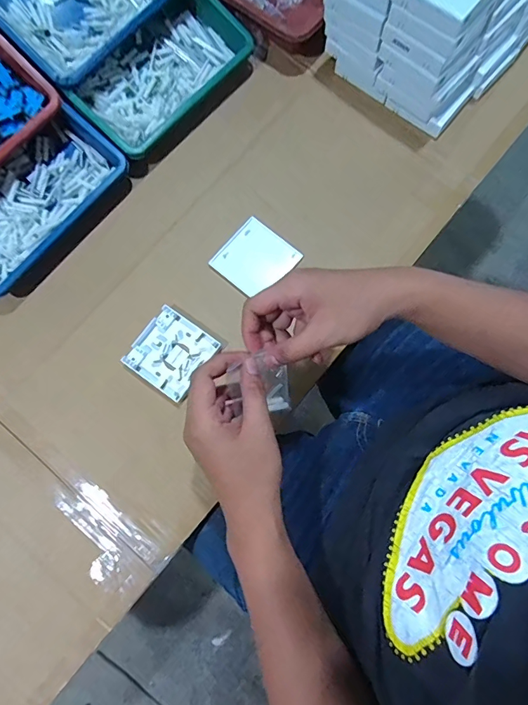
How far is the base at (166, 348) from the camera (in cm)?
50.7
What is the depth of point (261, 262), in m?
0.521
